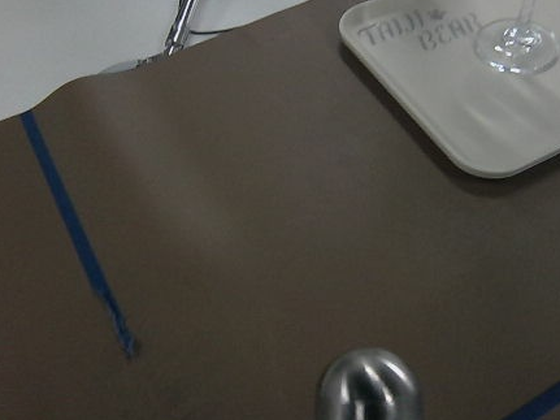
Q: Taking the surface at <511, 353> as the reference, how far behind it is the surface at <411, 27> in depth?
A: 0.173 metres
Q: Taking the surface at <25, 338> as the reference, how far behind it is the surface at <386, 115> in depth?
A: 0.078 metres
Q: If I'm looking through this camera, how far away is the surface at <486, 241>?
A: 0.397 metres
Q: Guess how far the surface at <476, 141> is from the lens.
A: 0.443 metres
